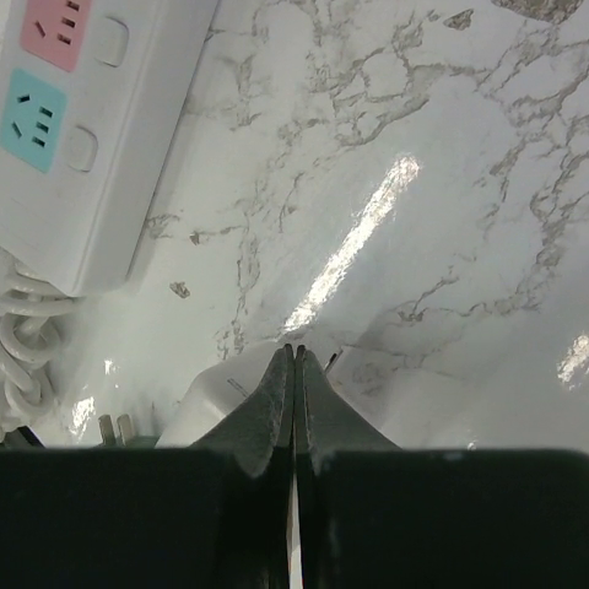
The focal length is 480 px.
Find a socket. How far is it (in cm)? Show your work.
Pixel: (36, 104)
Endpoints: (22, 159), (41, 79)
Size in pixels = sqrt((41 - 22)^2 + (159 - 79)^2) = 82 px
Real size ≈ 3.4 cm
Distance = focal length * real size / size in pixels = 480 * 3.4 / 82 = 19.9 cm
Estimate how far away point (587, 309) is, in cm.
14.9
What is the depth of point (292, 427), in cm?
8.9
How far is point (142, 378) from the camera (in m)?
0.232
